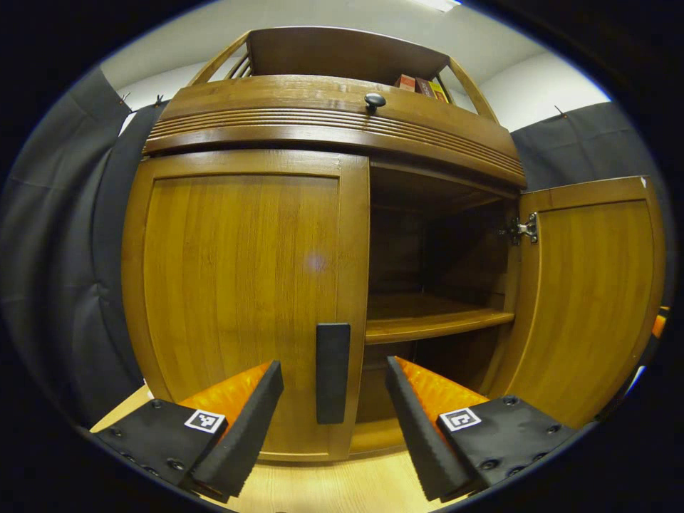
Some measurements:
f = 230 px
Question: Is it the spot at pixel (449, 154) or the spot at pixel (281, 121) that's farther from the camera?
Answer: spot at pixel (449, 154)

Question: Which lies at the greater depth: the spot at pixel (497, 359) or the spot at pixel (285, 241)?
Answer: spot at pixel (497, 359)

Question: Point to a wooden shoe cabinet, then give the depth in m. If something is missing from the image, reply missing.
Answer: (332, 135), 0.22 m

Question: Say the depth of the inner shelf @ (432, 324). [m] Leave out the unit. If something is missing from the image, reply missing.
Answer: 0.29

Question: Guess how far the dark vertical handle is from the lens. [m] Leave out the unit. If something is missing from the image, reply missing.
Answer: 0.22

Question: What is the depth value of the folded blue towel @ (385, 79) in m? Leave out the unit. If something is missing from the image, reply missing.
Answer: missing

